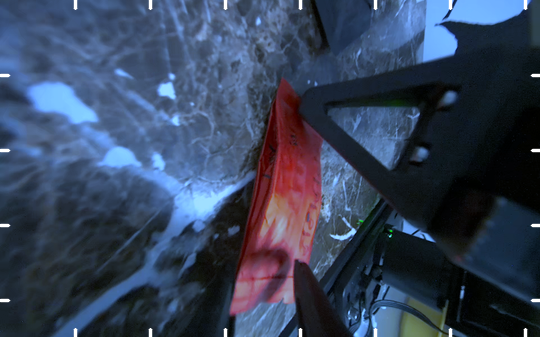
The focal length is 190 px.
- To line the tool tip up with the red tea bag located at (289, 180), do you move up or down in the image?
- up
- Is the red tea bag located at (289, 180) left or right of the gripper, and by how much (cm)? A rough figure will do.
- 1 cm to the right
